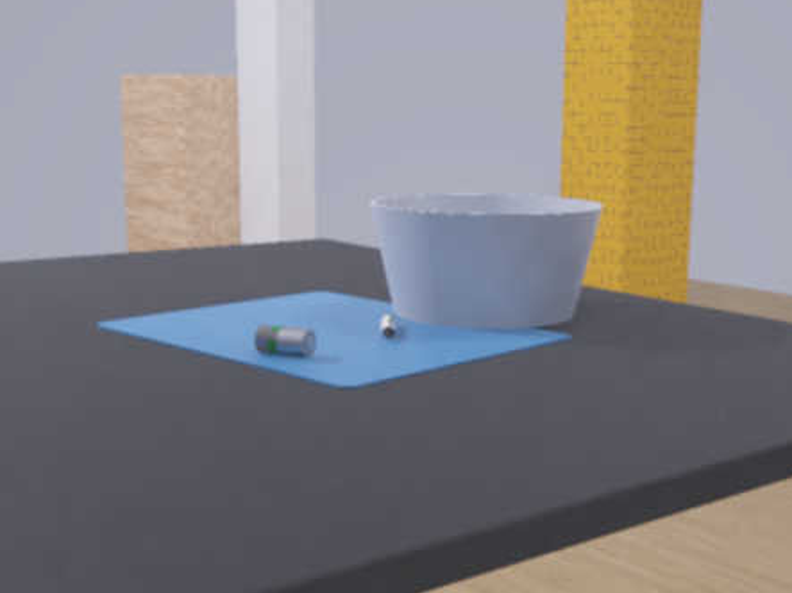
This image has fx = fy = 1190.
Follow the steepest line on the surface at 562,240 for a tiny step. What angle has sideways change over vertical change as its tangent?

Roughly 12°

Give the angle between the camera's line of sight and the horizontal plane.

Roughly 9°

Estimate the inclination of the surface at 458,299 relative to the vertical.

Roughly 13°

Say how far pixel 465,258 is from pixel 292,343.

Roughly 21.8 centimeters

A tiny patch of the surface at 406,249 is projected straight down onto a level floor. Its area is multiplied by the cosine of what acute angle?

Roughly 77°

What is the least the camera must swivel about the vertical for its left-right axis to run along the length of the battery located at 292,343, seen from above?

Roughly 27°

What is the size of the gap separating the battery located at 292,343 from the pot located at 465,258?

Roughly 17.6 centimeters

